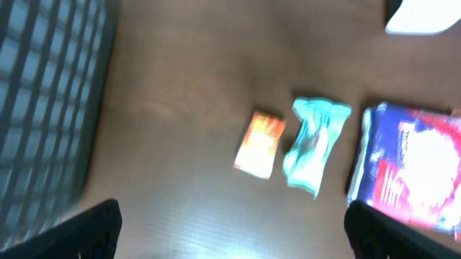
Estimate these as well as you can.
Input: What's the spacing between the jaw tips and the small orange tissue pack? A rough figure will do. Reply in plain English.
Output: The small orange tissue pack is 0.21 m away.
Input: Should the jaws be shifted right to match up with the teal wrapper packet?
Output: yes
Input: Along the approach vector, what's the offset from the TCP to the teal wrapper packet? A rough figure will do. Reply in plain English.
Output: Approximately 0.21 m.
